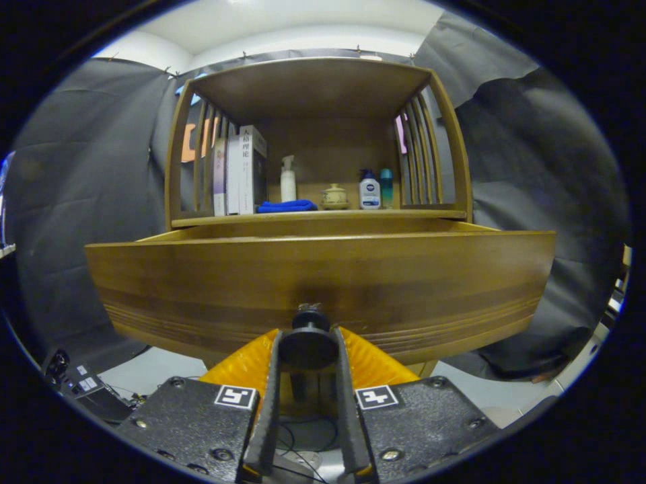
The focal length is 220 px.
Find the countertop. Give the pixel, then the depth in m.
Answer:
(321, 216), 0.325 m

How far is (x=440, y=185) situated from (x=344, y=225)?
256 mm

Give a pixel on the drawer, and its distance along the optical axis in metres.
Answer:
(321, 289), 0.140 metres

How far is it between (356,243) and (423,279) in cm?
5.8

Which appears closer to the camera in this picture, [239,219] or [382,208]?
[239,219]

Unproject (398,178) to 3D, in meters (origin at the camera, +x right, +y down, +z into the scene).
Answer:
(0.245, -0.235, 0.643)

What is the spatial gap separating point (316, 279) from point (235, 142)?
515 mm

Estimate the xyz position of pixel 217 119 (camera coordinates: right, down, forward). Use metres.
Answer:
(-0.301, -0.409, 0.473)

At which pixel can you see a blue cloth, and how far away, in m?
(286, 206), 0.526 m

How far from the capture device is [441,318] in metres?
0.15

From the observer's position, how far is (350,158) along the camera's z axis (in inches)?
25.39

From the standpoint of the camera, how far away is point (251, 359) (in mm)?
93

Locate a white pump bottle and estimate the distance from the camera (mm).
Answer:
[288,178], 607 mm

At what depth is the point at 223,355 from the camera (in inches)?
5.99

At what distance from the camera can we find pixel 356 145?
0.64 metres

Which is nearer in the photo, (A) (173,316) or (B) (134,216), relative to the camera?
(A) (173,316)

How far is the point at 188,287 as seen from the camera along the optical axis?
140mm

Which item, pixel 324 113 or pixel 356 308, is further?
pixel 324 113

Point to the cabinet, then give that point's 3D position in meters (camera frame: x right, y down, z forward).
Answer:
(317, 134), at (-0.013, -0.404, 0.630)

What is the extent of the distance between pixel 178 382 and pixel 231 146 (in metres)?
0.58

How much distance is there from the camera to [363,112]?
561 millimetres

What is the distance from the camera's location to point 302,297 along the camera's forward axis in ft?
0.46
